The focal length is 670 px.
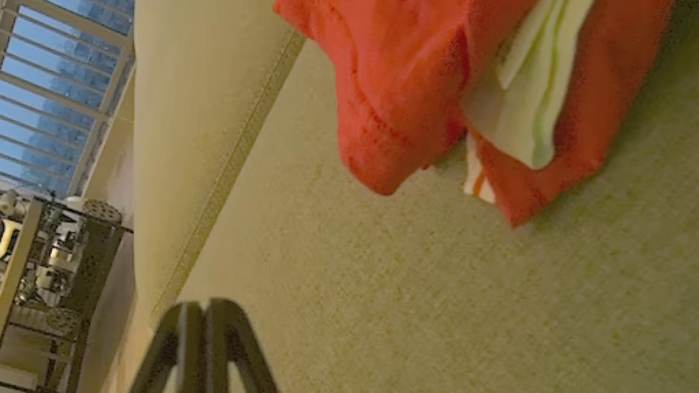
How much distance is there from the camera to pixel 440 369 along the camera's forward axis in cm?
21.7

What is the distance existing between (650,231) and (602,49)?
0.04 metres

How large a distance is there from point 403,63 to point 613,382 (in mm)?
97

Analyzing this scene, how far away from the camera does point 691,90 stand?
18.6 cm

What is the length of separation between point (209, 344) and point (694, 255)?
0.408 ft

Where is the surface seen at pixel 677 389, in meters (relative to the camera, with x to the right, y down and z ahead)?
(0.071, 0.043, 0.162)

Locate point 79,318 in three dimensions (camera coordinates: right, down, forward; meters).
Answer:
(-1.253, 0.570, 2.964)

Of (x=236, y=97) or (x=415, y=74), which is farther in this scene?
(x=236, y=97)

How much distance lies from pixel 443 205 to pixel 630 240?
0.229 feet

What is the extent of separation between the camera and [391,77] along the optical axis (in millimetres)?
197

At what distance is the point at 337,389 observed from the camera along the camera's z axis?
10.04 inches

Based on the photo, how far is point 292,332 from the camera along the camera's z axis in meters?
0.30

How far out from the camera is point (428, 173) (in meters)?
0.26

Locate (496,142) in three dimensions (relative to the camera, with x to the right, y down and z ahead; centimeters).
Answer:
(4.1, -1.5, 21.2)

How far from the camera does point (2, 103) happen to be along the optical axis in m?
4.00

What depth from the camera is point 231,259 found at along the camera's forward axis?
40.6cm

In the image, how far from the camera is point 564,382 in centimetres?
18.3

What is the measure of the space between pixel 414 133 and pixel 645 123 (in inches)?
2.21

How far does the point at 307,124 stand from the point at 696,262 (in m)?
0.23
